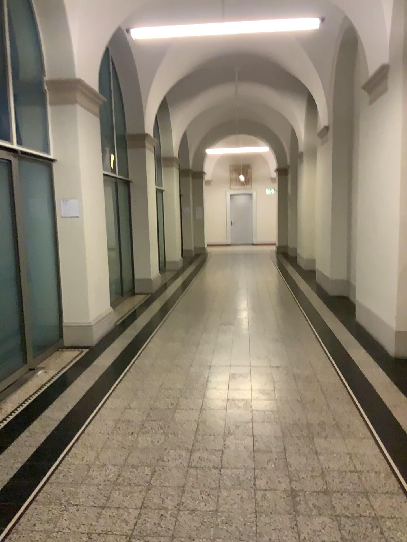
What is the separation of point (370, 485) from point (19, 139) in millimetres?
4161

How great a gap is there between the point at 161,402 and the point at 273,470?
1.25 metres

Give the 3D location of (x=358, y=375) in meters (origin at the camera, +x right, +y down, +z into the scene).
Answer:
(1.41, 0.99, 4.08)

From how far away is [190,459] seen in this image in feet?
9.22

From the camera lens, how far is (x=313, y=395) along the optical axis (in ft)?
12.1

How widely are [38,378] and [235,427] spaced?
6.67 feet

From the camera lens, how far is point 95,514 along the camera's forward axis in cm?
234

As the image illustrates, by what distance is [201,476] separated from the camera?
104 inches

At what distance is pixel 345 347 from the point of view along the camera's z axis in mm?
4859

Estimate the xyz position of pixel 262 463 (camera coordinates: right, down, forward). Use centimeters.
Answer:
(37, 121, 274)

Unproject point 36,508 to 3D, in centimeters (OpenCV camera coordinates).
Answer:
(-88, 128, 238)

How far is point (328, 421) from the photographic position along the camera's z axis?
10.6 feet

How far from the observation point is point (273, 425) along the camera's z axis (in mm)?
3211

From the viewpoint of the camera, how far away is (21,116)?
4496 millimetres

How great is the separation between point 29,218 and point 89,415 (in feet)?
7.68

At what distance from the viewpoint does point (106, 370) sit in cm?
445

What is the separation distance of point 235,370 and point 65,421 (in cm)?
166
